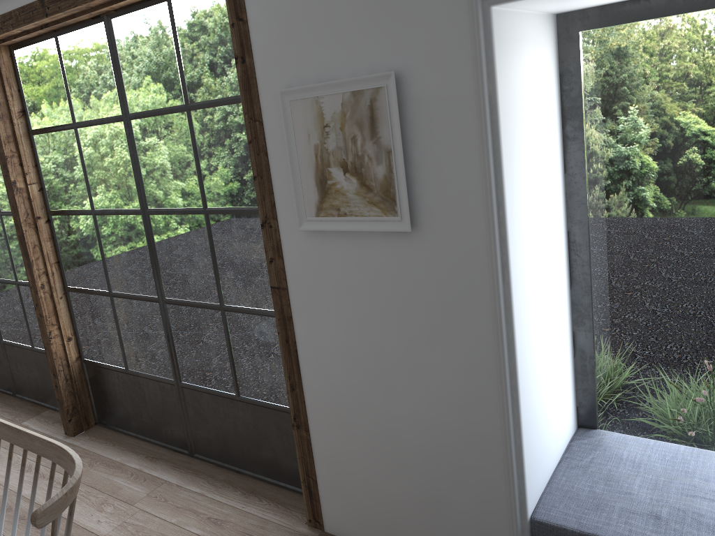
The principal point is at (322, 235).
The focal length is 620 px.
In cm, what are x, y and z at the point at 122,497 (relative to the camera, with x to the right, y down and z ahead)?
(-92, 122, 286)

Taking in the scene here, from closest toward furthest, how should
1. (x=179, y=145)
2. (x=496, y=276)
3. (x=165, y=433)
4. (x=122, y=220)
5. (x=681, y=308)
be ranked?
(x=496, y=276) < (x=681, y=308) < (x=179, y=145) < (x=122, y=220) < (x=165, y=433)

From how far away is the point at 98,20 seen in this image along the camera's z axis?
2.70 m

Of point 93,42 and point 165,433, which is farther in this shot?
point 165,433

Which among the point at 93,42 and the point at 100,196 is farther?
the point at 100,196

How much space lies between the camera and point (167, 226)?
278 centimetres

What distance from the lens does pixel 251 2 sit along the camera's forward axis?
2.02 m

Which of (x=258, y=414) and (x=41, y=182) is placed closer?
(x=258, y=414)

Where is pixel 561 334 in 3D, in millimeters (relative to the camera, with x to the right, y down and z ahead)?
(836, 347, 2149)

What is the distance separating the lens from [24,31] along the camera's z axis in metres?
2.93

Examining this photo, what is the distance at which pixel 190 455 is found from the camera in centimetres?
311

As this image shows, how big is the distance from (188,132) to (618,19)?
1626mm

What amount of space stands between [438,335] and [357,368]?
36 cm

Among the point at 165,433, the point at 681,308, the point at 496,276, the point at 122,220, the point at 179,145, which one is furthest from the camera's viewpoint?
the point at 165,433

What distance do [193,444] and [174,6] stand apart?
6.73ft

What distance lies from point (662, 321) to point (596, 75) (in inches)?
33.6

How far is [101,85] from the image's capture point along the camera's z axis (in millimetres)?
2810

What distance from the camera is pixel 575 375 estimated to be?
2.30 m

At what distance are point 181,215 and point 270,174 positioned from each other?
0.72 metres

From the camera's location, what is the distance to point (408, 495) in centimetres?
214

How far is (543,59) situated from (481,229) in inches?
24.4

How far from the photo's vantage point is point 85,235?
3.19 m

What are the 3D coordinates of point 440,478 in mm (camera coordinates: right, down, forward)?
(394, 806, 2042)
